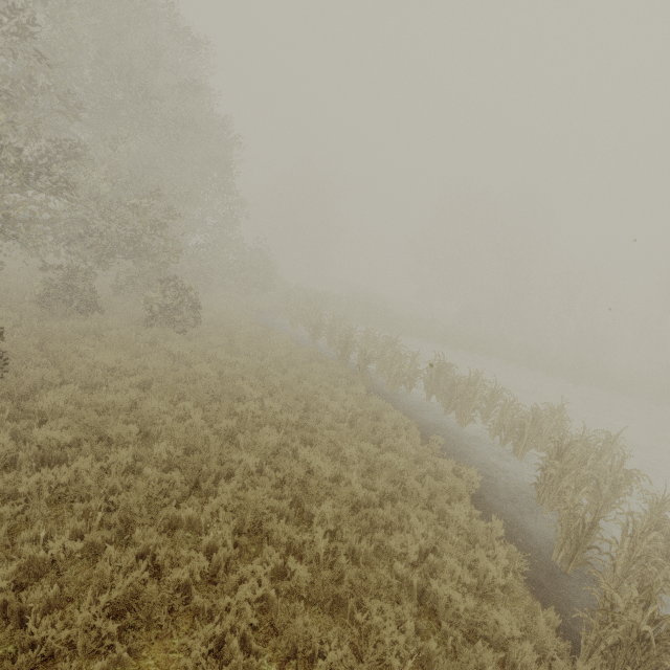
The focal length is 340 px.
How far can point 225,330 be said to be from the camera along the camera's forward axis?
15.5 meters

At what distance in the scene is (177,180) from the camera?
19.4 meters

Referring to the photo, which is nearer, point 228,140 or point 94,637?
point 94,637

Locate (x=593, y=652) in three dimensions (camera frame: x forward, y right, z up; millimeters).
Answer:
(4664, 3593, -4424)

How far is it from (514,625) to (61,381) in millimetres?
10554

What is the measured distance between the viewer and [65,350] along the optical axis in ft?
30.8

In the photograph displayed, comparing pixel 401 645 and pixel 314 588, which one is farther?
pixel 314 588

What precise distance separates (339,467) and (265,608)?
11.1 ft

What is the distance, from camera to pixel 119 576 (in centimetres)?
414

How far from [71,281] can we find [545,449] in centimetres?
1652

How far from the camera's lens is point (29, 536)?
4.59 metres

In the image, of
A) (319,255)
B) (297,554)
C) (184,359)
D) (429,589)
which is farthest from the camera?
(319,255)

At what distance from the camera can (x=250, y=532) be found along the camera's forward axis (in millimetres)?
5695

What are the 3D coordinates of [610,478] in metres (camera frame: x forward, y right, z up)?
(8.42, 6.93, -3.62)

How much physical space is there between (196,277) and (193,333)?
9.77m

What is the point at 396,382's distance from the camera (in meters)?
13.9

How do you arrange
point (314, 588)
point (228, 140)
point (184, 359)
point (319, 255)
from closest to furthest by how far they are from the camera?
point (314, 588) → point (184, 359) → point (228, 140) → point (319, 255)

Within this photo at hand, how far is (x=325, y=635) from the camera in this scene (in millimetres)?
4223

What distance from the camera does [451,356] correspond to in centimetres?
2416

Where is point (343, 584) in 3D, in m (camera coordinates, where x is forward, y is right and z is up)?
(4.88, 0.13, -3.64)

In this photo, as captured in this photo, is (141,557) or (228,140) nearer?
(141,557)

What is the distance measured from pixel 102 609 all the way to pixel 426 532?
16.7ft
